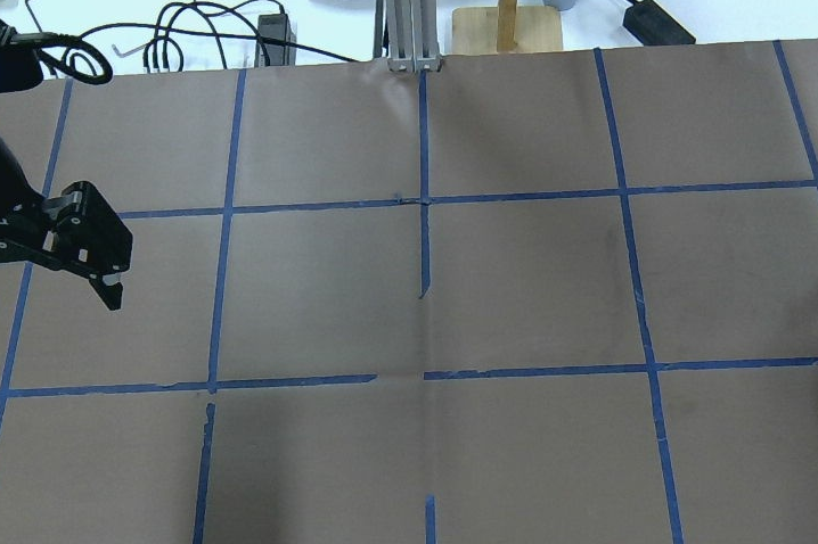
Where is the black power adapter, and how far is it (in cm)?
(652, 25), 115.6 cm
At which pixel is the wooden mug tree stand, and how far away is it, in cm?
(508, 26), 114.1 cm
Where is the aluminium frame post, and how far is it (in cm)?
(410, 6), 97.3 cm
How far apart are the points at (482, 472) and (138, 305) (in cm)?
45.2
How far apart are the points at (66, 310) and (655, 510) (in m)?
0.705
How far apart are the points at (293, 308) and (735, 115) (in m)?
0.607
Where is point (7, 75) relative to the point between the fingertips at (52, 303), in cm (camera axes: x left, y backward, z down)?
-1.5, 9.4, -12.5
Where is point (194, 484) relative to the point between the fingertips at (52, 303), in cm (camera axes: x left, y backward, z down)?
-2.4, -28.0, 16.3
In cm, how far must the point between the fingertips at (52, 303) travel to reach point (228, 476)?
32.6
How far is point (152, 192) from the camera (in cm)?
101.0
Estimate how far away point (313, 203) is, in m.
0.989
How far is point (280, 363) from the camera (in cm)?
90.1
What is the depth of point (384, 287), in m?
0.937
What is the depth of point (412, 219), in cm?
97.4
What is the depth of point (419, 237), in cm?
95.7
